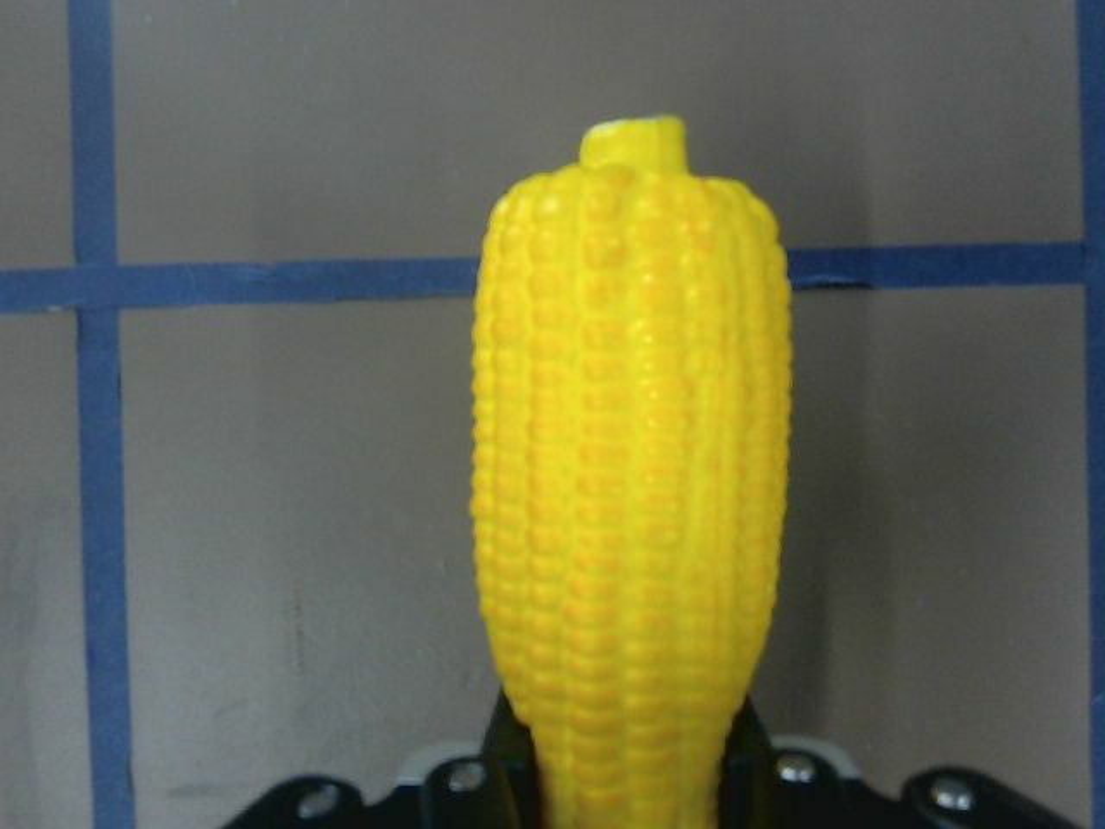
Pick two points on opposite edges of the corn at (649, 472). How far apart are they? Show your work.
Real span ≈ 4.8 cm
Endpoints: (474, 471), (784, 474)
Span in pixels = √((784 − 474)² + (474 − 471)²) = 310 px
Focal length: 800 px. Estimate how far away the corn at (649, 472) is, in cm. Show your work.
Depth = focal length × real span ÷ span in pixels = 800 × 4.8 ÷ 310 = 12.4 cm
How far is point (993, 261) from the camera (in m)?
0.19
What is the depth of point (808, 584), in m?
0.19
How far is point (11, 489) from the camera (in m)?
0.19
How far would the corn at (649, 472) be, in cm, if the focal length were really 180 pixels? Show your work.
Depth = focal length × real span ÷ span in pixels = 180 × 4.8 ÷ 310 = 2.8 cm
